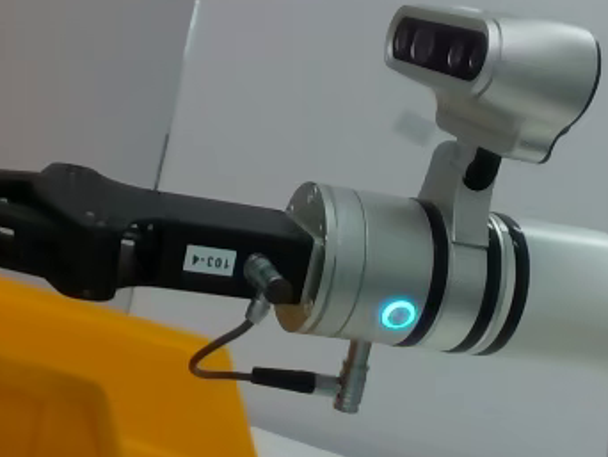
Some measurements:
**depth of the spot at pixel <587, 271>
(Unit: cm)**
50.3

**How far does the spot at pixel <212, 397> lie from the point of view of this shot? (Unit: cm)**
53.7

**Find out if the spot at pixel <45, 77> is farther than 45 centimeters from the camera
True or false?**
True

